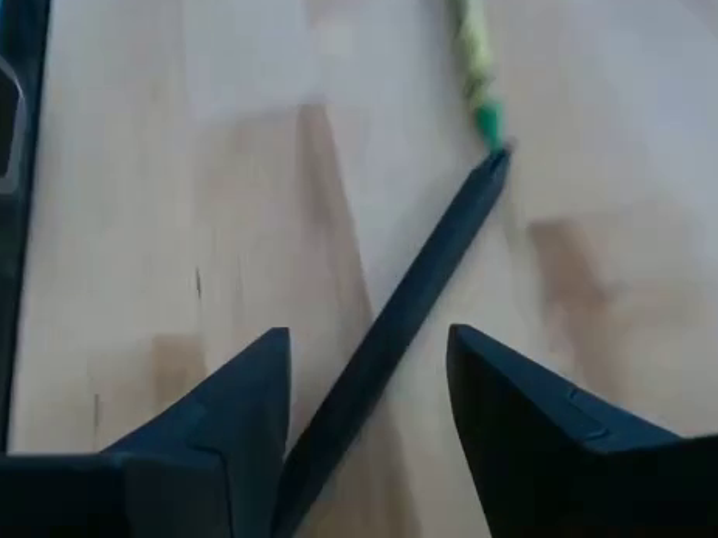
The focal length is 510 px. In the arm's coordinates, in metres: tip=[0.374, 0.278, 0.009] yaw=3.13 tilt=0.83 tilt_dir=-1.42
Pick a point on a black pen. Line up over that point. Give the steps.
Black pen: pixel (411, 312)
Where the gripper would land: (369, 364)
Gap right in the image ≈ 0.011 m
Gap up in the image ≈ 0.013 m
Image right, in the arm's axes = (cos(yaw), sin(yaw)) = (cos(3.13), sin(3.13)) = (-1.000, 0.012)
Image up, in the arm's axes = (-sin(yaw), cos(yaw)) = (-0.012, -1.000)
Move = gap right × image right + gap up × image up = 0.011 × (-1.000, 0.012) + 0.013 × (-0.012, -1.000) = (-0.011, -0.013) m
Goal = tip + move = (0.374, 0.278) + (-0.011, -0.013) = (0.363, 0.265) m
Length of the move = √((-0.011)² + (-0.013)²) = 0.017 m
Lined up to begin with (within 0.02 m)? 0.017 < 0.02, so yes
